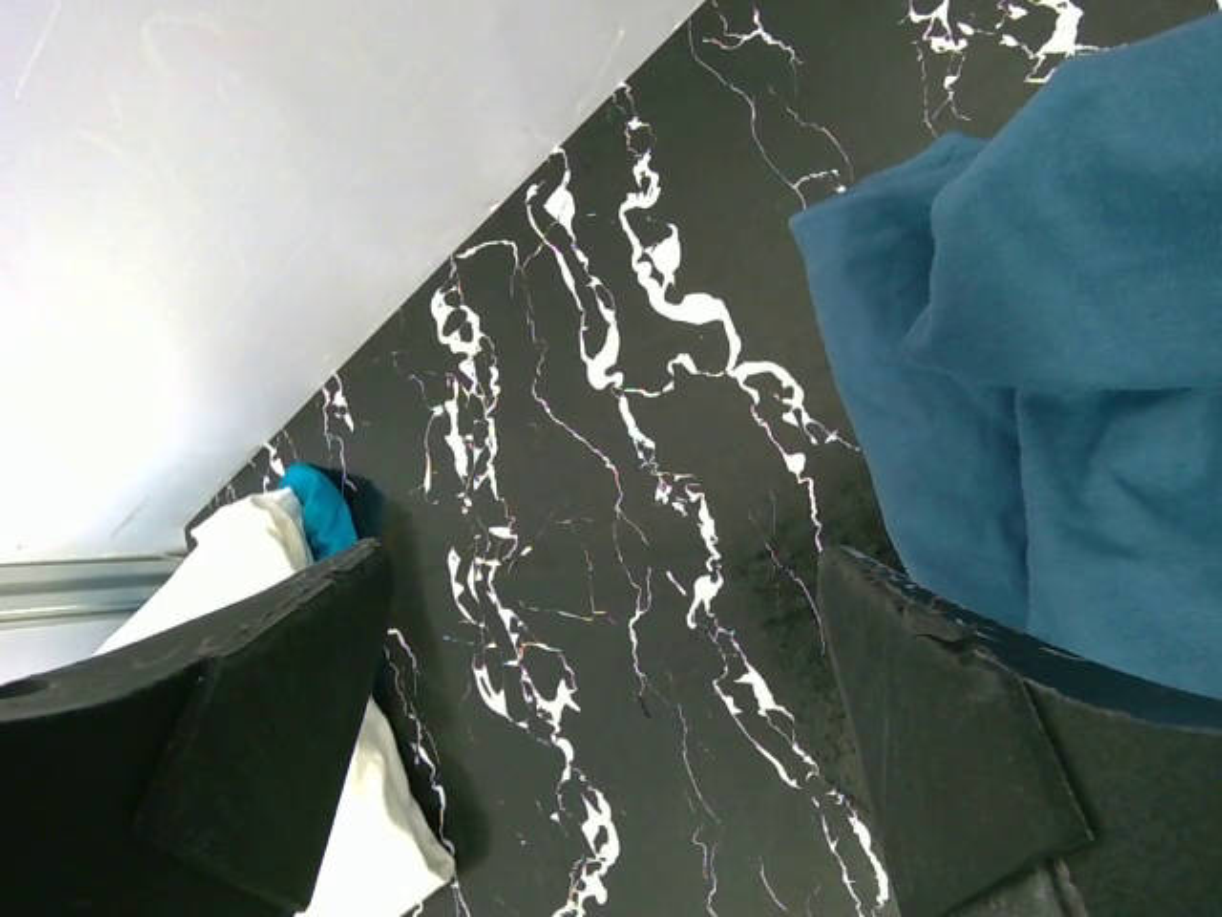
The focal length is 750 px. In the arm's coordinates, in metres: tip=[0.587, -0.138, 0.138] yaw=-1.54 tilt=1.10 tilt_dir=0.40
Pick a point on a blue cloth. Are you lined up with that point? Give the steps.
Blue cloth: pixel (1016, 287)
Where the gripper would land if it went straight down: (812, 560)
Error right in the picture ≈ 0.072 m
Error up in the picture ≈ 0.057 m
Picture right, in the arm's axes = (cos(yaw), sin(yaw)) = (cos(-1.54), sin(-1.54)) = (0.031, -1.000)
Picture up, in the arm's axes = (-sin(yaw), cos(yaw)) = (1.000, 0.031)
Move = error right · picture right + error up · picture up = 0.072 · (0.031, -1.000) + 0.057 · (1.000, 0.031) = (0.059, -0.070) m
New position = tip + move = (0.587, -0.138) + (0.059, -0.070) = (0.646, -0.208) m
Distance to move = √(0.059² + (-0.070)²) = 0.092 m
Lined up (within 0.02 m)? 0.092 ≥ 0.02, so no
